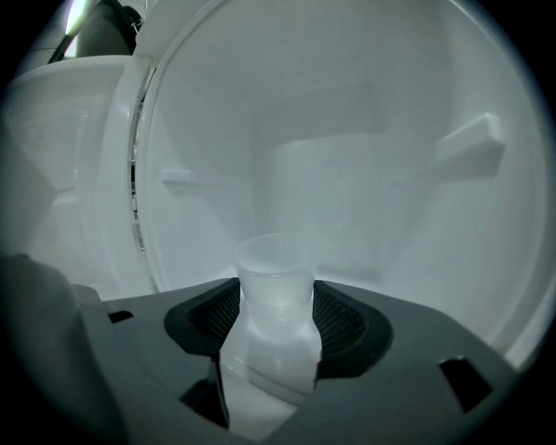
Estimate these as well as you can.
- Is the spot at (381,274) nearer to the camera than the spot at (248,231), or the other way round? Answer in a sentence.
- The spot at (381,274) is the nearer one.
- the depth at the spot at (188,222)? Answer in a sentence.
- The camera is 0.141 metres from the spot at (188,222).
- Find the distance between the spot at (348,275) and the camera. Tell me briefly.
- Looks like 0.170 metres.
- Tell me the distance from the viewpoint to the spot at (369,240). Answer in a sentence.
- Its depth is about 0.150 metres.
- Is the spot at (158,161) nearer than 0.2 metres to the camera or not? Answer yes or no.
- yes
- Estimate how far the spot at (158,161) lies from the spot at (348,275) in the physical scene. Tell me briefly.
- Roughly 0.280 metres.
